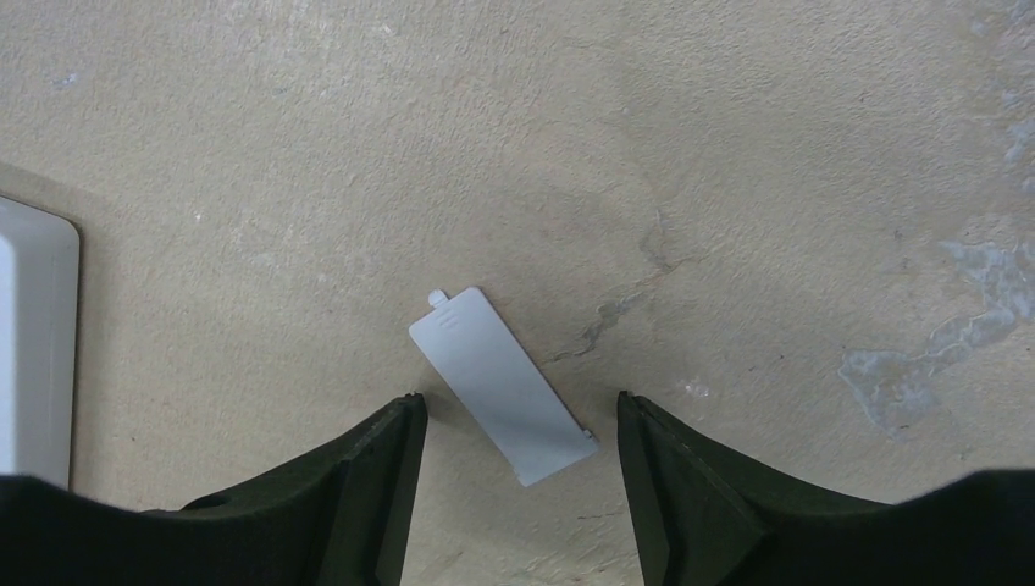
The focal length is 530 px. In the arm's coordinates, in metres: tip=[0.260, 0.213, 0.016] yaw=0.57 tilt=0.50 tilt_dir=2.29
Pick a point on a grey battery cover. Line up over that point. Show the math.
Grey battery cover: pixel (499, 382)
Spot straight below the gripper: (521, 387)
Offset right in the picture ≈ -0.006 m
Offset up in the picture ≈ 0.002 m
Picture right, in the arm's axes = (cos(yaw), sin(yaw)) = (cos(0.57), sin(0.57)) = (0.842, 0.540)
Picture up, in the arm's axes = (-sin(yaw), cos(yaw)) = (-0.540, 0.842)
Move = offset right * picture right + offset up * picture up = -0.006 * (0.842, 0.540) + 0.002 * (-0.540, 0.842) = (-0.006, -0.002) m
Target = tip + move = (0.260, 0.213) + (-0.006, -0.002) = (0.254, 0.211) m
Distance to move = sqrt((-0.006)^2 + (-0.002)^2) = 0.006 m
Already lined up (within 0.02 m)? 0.006 < 0.02, so yes
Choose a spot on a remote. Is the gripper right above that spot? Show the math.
Remote: pixel (34, 349)
Spot straight below the gripper: (521, 387)
Offset right in the picture ≈ -0.131 m
Offset up in the picture ≈ 0.015 m
Picture right, in the arm's axes = (cos(yaw), sin(yaw)) = (cos(0.57), sin(0.57)) = (0.842, 0.540)
Picture up, in the arm's axes = (-sin(yaw), cos(yaw)) = (-0.540, 0.842)
Move = offset right * picture right + offset up * picture up = -0.131 * (0.842, 0.540) + 0.015 * (-0.540, 0.842) = (-0.118, -0.058) m
Target = tip + move = (0.260, 0.213) + (-0.118, -0.058) = (0.142, 0.155) m
Distance to move = sqrt((-0.118)^2 + (-0.058)^2) = 0.131 m
Lined up (within 0.02 m)? 0.131 >= 0.02, so no
